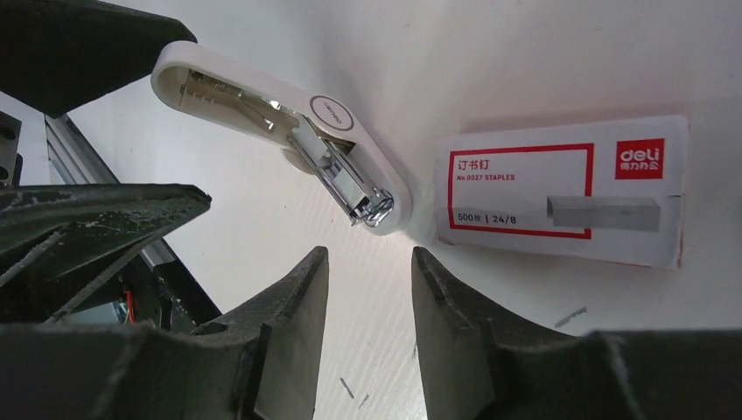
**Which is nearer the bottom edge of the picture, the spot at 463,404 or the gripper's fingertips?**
the spot at 463,404

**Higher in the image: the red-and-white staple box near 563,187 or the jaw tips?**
the red-and-white staple box near 563,187

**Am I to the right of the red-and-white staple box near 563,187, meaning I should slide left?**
no

